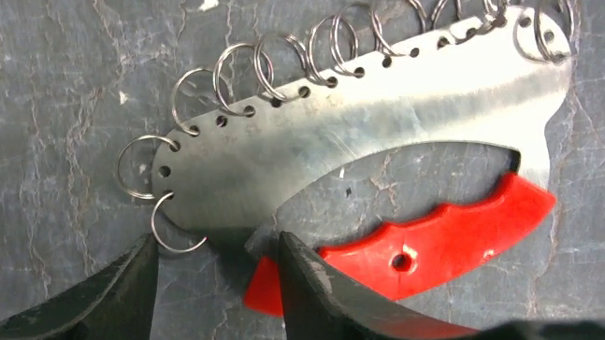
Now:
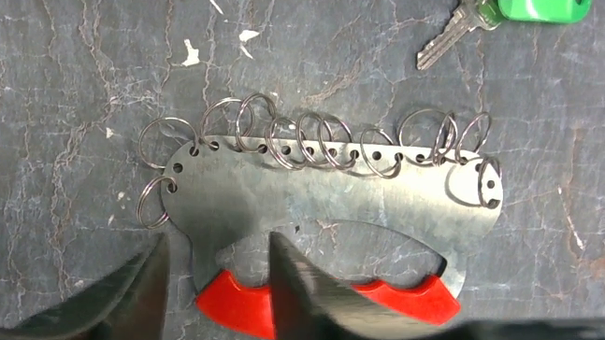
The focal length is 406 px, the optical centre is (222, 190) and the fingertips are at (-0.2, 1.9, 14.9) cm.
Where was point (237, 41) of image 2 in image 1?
out of view
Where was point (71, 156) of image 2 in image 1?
[84, 128]
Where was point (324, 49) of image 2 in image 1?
out of view
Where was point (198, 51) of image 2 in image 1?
out of view
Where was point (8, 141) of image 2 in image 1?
[15, 118]
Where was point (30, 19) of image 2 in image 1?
out of view
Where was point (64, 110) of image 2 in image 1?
[72, 77]
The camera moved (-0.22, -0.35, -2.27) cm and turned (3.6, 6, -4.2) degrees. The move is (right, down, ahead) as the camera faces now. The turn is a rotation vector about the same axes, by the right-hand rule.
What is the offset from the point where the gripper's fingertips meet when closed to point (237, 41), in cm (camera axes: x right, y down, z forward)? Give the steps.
Match in image 1: out of view, so can't triangulate
Depth ≈ 16.7 cm
Right of the camera = (x - centre x) · depth / focal length = (237 - 222) · 16.7 / 406 = 0.6 cm
Down from the camera = (y - centre y) · depth / focal length = (41 - 190) · 16.7 / 406 = -6.1 cm
From the fingertips = (right, down, depth) - fingertips = (0.6, -6.1, 16.7) - (-0.2, 1.9, 14.9) = (0.8, -8.0, 1.8) cm
Between the fingers? no
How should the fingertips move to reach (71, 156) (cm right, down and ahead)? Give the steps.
Match in image 1: (84, 128)
Lens distortion: small
With the camera's turn undone = (84, 128) rotated by (-3.6, -6, 4.2) degrees = (40, 140)
Parallax in x = 40 - 71 = -31 px
Pixels from centre = 40 - 222 = -182 px
Depth = (focal length · move right - pixels from centre · move ahead) / parallax = (406 · (-0.22) - (-182) · (-2.27)) / (-31) = (-89.32 - 413.14) / (-31) = -502.46 / (-31) = 16.2 cm
Right of the camera = (x - centre x) · depth / focal length = (71 - 222) · 16.2 / 406 = -6.0 cm
Down from the camera = (y - centre y) · depth / focal length = (156 - 190) · 16.2 / 406 = -1.4 cm
From the fingertips = (right, down, depth) - fingertips = (-6.0, -1.4, 16.2) - (-0.2, 1.9, 14.9) = (-5.8, -3.3, 1.3) cm
Between the fingers? no
